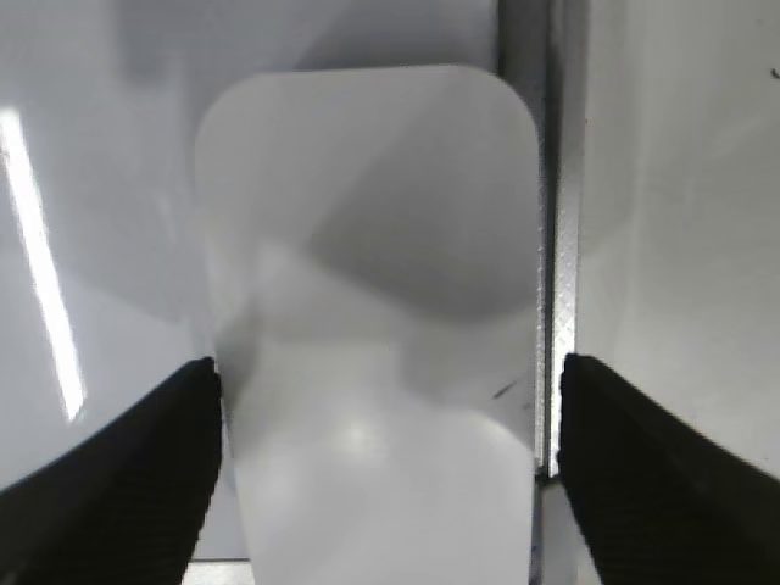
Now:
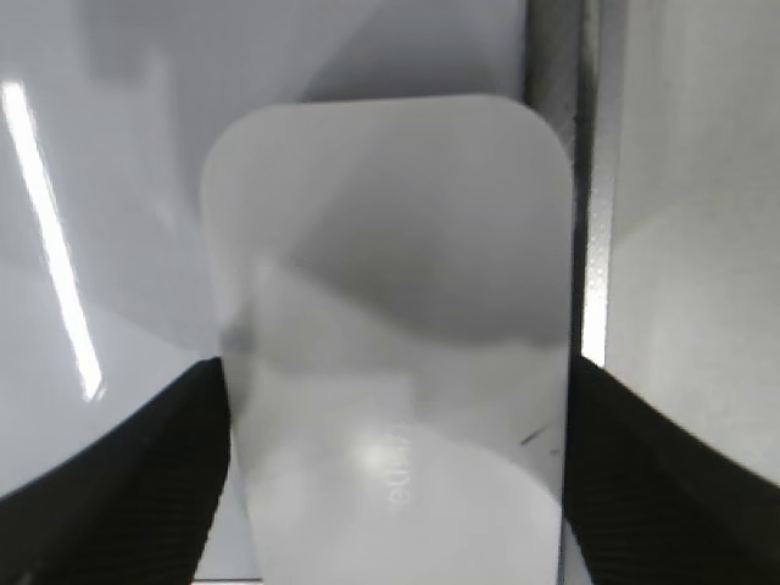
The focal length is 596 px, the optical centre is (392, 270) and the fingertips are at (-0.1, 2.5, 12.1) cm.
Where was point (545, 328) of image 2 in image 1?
[515, 291]
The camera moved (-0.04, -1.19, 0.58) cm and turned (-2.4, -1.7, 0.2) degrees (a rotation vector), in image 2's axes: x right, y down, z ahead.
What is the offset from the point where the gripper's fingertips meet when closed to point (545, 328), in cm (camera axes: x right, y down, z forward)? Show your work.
In image 1: (515, 291)
Lens distortion: small
Without the rotation = (515, 291) rotated by (2.4, 1.7, -0.2) degrees = (534, 266)
Parallax in y = 266 - 328 = -62 px
Pixels from centre = 266 - 270 = -4 px
Depth = (focal length * move down - pixels from centre * move ahead) / parallax = (596 * (-1.19) - (-4) * 0.58) / (-62) = (-709.24 - (-2.32)) / (-62) = -706.92 / (-62) = 11.4 cm
Right of the camera = (x - centre x) * depth / focal length = (545 - 392) * 11.4 / 596 = 2.9 cm
Down from the camera = (y - centre y) * depth / focal length = (328 - 270) * 11.4 / 596 = 1.1 cm
Offset = (right, down, depth) - fingertips = (2.9, 1.1, 11.4) - (-0.1, 2.5, 12.1) = (3.0, -1.4, -0.7) cm
Between the fingers? maybe
